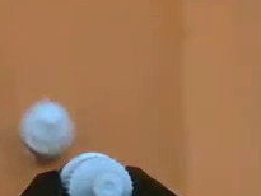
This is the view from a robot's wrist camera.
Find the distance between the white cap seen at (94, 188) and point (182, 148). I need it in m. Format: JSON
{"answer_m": 0.099}
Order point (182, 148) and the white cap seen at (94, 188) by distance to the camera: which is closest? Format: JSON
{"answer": "white cap seen at (94, 188)"}
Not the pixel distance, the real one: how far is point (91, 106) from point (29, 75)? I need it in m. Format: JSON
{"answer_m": 0.030}
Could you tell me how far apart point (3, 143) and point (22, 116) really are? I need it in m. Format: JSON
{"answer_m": 0.014}
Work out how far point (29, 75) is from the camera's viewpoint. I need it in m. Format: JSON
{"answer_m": 0.178}
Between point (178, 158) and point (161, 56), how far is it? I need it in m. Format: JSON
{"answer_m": 0.047}
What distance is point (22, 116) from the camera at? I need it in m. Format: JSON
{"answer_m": 0.172}
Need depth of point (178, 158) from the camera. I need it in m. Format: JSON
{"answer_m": 0.182}
